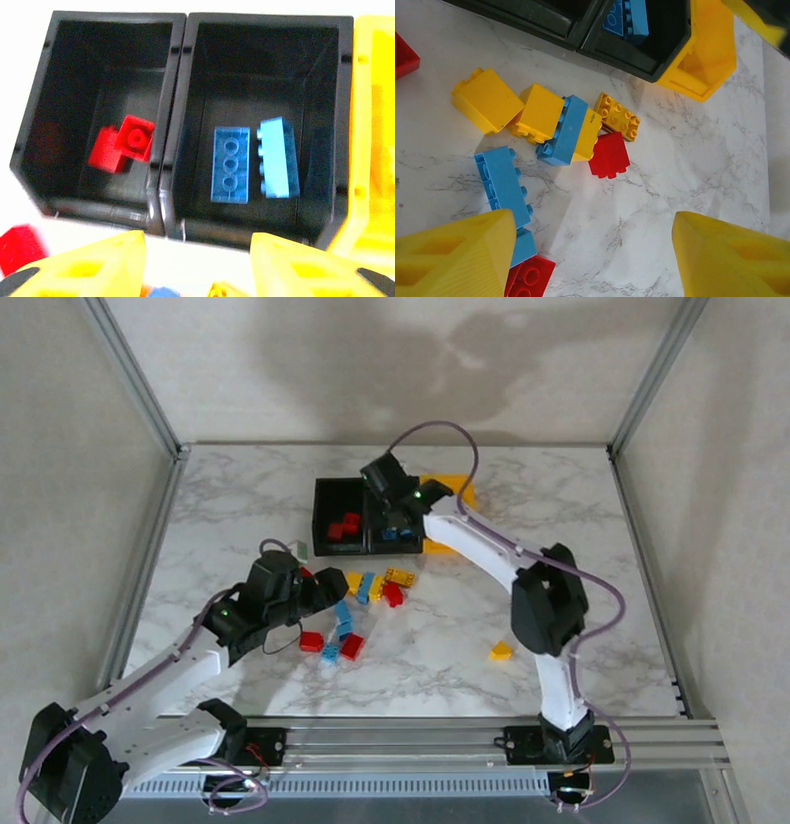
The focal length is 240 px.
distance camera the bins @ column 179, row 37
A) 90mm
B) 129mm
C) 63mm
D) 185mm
D

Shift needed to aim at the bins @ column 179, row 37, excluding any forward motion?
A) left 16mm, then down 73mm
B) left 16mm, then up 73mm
B

